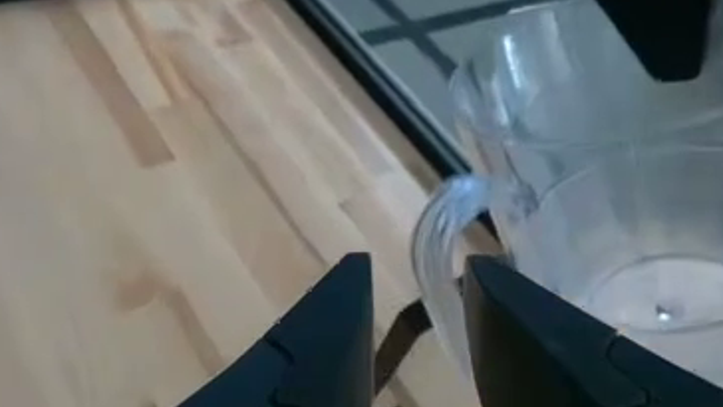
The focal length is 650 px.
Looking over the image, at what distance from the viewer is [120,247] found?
417mm

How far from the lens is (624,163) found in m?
0.15

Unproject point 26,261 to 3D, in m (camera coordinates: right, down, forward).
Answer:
(-0.202, 0.034, 0.394)

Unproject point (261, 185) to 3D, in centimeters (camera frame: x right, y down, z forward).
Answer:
(-7.4, -1.4, 47.9)

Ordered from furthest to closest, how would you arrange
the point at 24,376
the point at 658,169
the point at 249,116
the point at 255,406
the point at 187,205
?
the point at 249,116 > the point at 187,205 > the point at 24,376 > the point at 658,169 > the point at 255,406

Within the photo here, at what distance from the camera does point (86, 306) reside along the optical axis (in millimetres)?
387

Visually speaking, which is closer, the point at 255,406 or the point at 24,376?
the point at 255,406

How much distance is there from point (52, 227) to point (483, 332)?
382 millimetres

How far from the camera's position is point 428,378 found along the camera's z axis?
25.1 cm

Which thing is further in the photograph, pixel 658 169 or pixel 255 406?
pixel 658 169

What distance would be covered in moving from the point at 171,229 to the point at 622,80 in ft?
1.11

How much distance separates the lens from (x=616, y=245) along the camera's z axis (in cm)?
16.0

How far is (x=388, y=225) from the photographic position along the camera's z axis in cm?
48.9

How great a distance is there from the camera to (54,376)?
14.09 inches

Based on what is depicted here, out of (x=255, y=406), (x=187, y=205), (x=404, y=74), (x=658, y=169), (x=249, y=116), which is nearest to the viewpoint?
(x=255, y=406)

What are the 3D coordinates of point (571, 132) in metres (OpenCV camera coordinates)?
(0.055, -0.019, 0.168)

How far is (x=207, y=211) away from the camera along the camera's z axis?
1.485 feet

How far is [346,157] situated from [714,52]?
382 millimetres

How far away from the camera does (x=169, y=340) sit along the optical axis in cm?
38.8

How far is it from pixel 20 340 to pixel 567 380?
1.206 feet

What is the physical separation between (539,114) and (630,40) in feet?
0.10

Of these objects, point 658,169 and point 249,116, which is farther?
point 249,116

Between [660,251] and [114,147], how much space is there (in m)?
0.40
